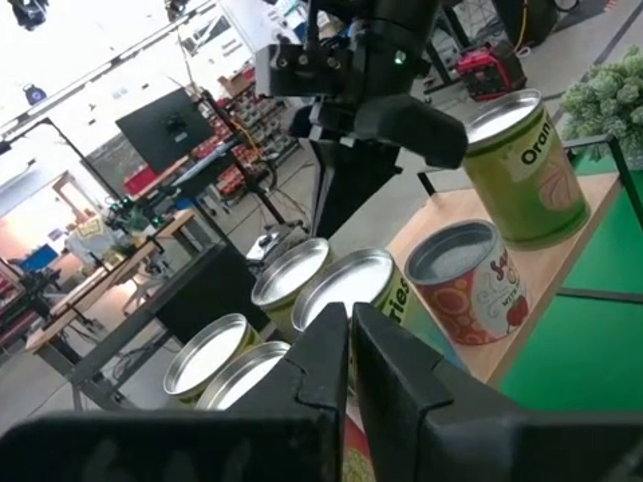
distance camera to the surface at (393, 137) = 24.5 cm.
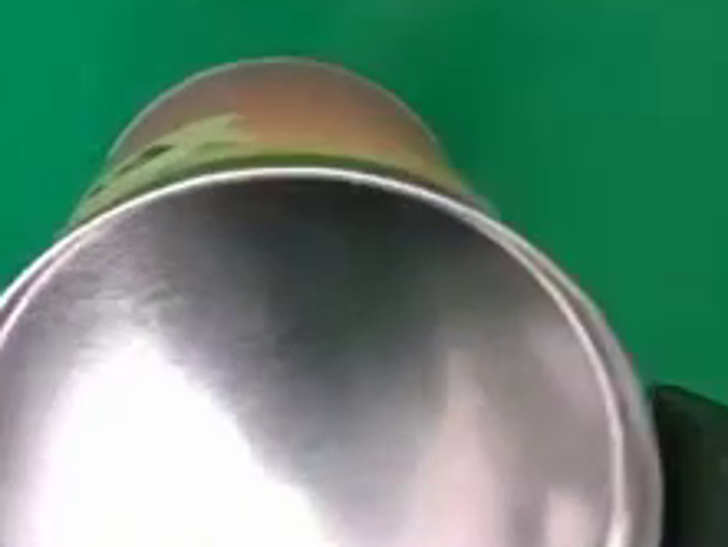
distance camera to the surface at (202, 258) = 9.8 cm.
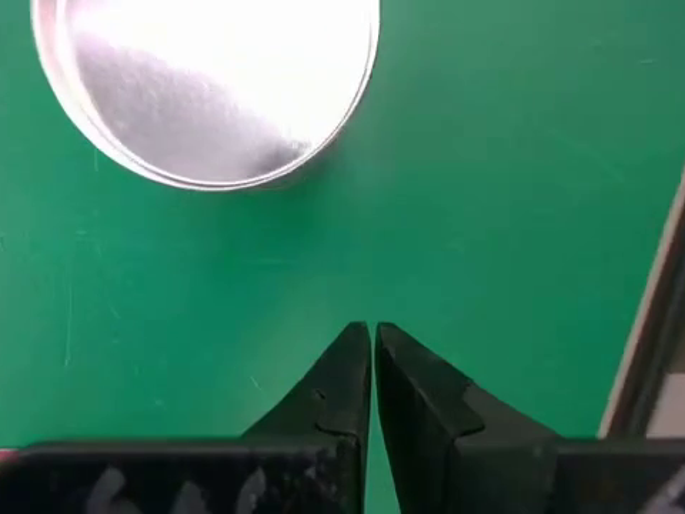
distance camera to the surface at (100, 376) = 20.8 cm.
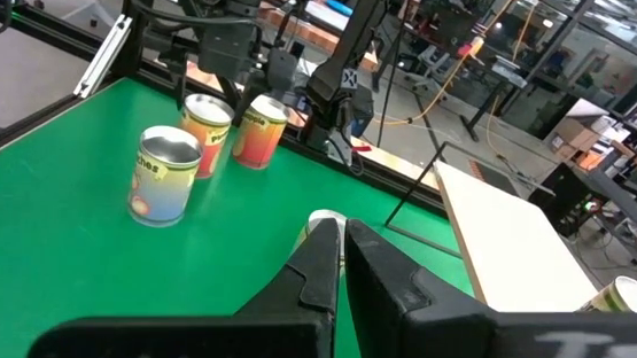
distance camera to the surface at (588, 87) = 457.3 cm.
